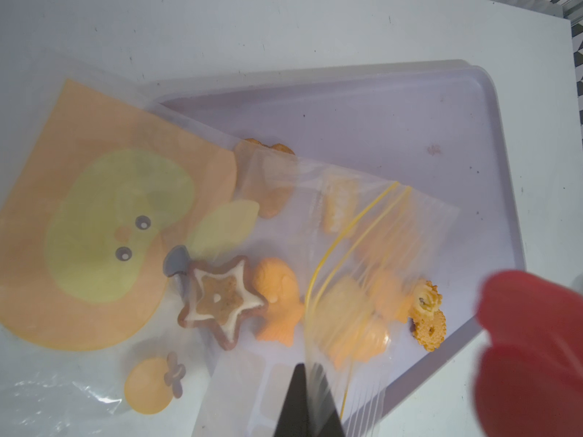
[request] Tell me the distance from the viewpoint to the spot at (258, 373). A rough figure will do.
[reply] Approx. 7 in.
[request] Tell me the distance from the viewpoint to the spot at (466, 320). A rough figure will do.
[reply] Approx. 11 in.
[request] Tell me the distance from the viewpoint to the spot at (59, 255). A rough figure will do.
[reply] Approx. 5 in.
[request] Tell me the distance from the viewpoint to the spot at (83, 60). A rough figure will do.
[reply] Approx. 6 in.
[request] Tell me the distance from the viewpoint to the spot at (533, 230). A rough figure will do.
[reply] Approx. 14 in.
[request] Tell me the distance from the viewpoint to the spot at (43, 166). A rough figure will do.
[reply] Approx. 5 in.
